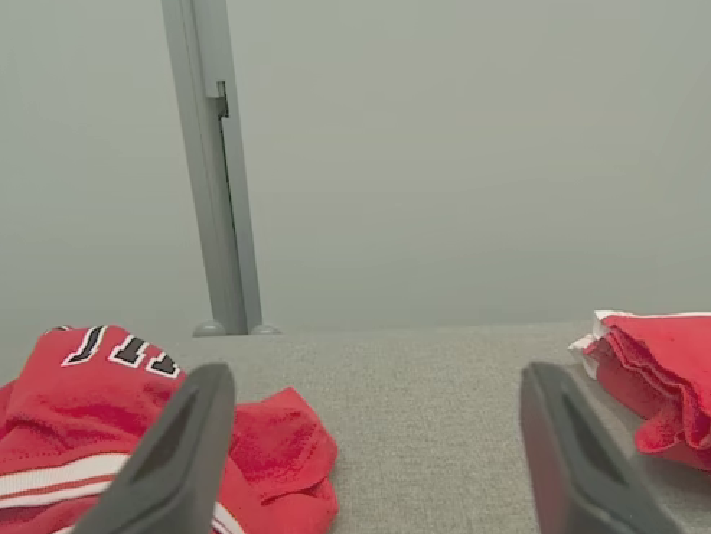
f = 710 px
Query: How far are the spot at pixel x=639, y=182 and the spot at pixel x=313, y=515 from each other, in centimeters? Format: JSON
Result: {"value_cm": 58.4}
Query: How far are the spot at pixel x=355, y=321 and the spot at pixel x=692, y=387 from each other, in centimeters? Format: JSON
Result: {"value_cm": 53.1}
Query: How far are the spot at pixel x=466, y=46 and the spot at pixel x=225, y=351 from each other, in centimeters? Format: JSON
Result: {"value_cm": 40.0}
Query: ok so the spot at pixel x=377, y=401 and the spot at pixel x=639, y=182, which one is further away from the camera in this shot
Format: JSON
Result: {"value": "spot at pixel x=639, y=182"}
